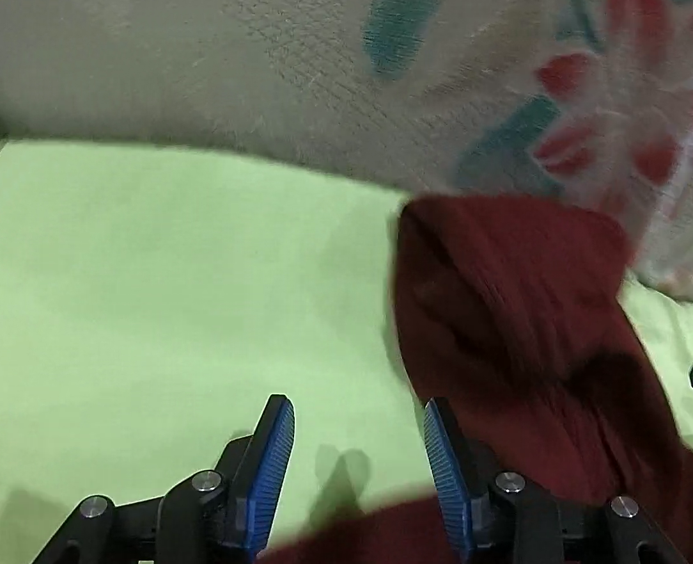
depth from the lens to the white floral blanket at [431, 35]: 0.14 m
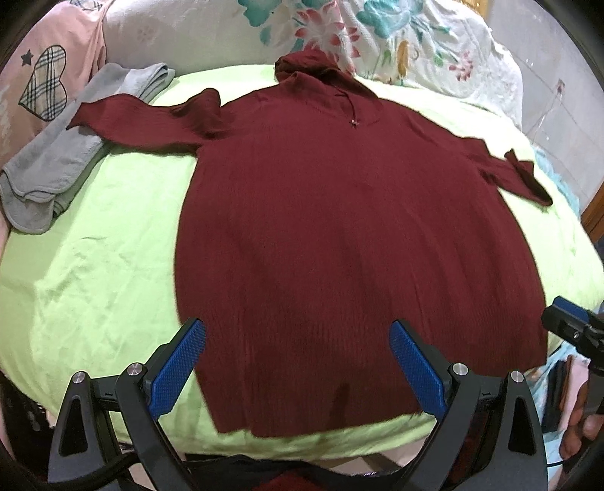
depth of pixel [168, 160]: 0.28 m
